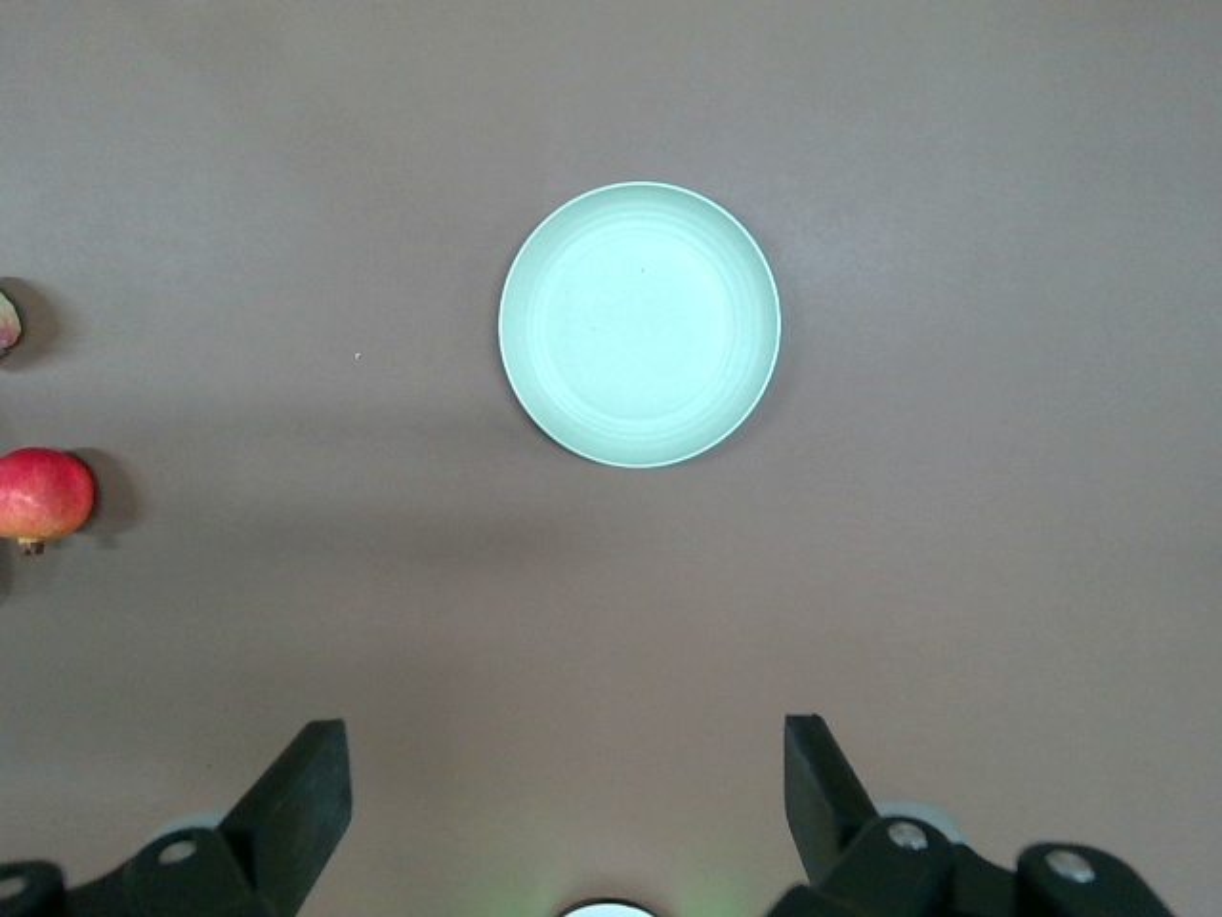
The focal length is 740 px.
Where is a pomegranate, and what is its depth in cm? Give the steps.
Pixel: (44, 497)
Edges: (48, 449), (48, 539)
Size in the image = 539 - 449 = 90 px
True size ≈ 7.4 cm
Distance = focal length · true size / size in the image = 740 · 7.4 / 90 = 60.8 cm
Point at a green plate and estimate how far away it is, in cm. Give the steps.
Pixel: (640, 323)
Edges: (639, 182), (639, 467)
Size in the image = 467 - 182 = 285 px
True size ≈ 22.7 cm
Distance = focal length · true size / size in the image = 740 · 22.7 / 285 = 58.9 cm
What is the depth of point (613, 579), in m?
0.646
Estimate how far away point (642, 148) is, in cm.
58.3
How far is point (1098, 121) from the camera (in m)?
0.567
